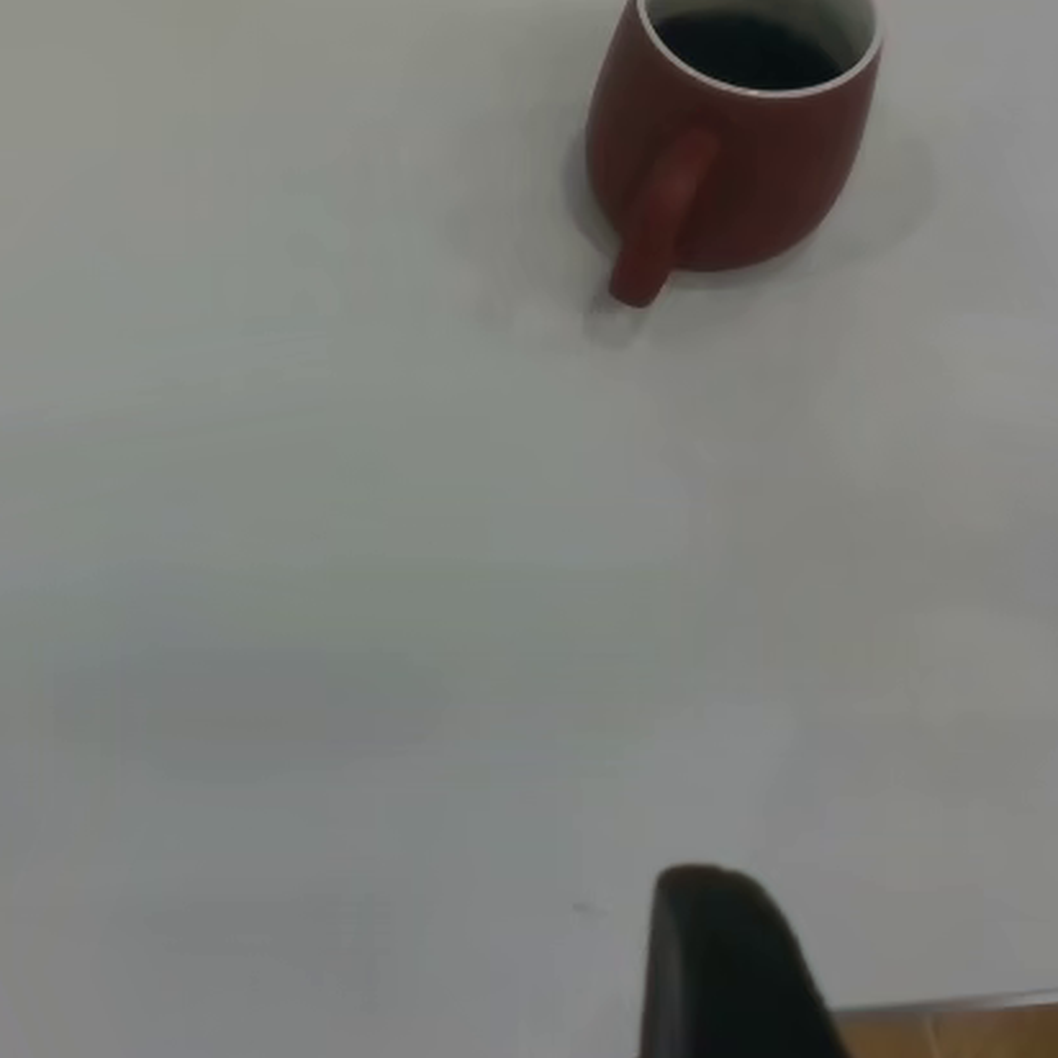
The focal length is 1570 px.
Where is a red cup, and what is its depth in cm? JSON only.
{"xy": [717, 175], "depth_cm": 52.5}
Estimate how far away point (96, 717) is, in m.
0.514
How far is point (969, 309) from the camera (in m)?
0.579
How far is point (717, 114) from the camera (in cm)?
50.5
